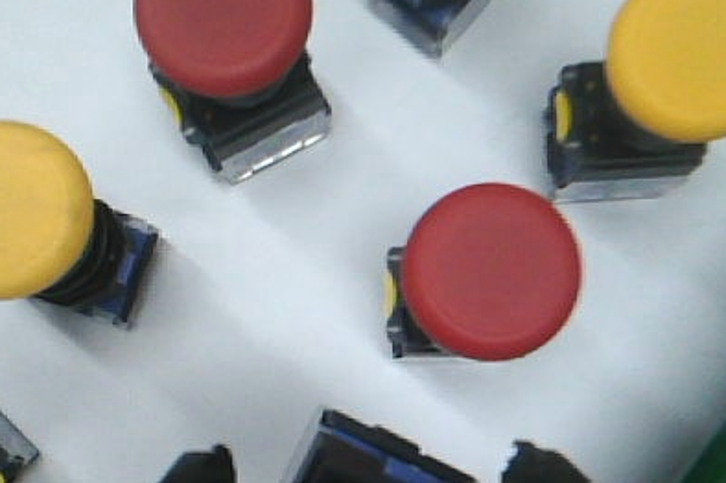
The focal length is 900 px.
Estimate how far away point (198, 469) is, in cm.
11.6
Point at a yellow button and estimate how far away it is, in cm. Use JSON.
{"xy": [0, 200], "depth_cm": 19.2}
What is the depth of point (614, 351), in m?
0.265
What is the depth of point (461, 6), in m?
0.251
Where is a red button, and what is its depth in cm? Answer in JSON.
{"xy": [492, 255], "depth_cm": 19.1}
